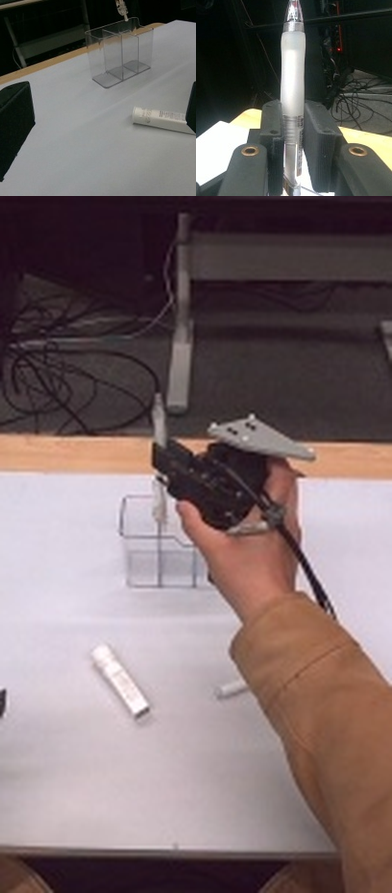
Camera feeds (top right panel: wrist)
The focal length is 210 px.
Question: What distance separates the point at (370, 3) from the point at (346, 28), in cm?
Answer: Roughly 34.7 cm.

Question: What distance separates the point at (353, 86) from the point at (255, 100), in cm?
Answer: Roughly 98.2 cm.

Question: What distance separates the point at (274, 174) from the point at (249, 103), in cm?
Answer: Roughly 137.2 cm.

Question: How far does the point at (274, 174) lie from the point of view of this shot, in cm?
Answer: Roughly 7.1 cm.

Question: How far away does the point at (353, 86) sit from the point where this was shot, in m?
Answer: Roughly 1.974 m.

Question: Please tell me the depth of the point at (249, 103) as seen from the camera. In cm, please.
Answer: Roughly 140.9 cm.

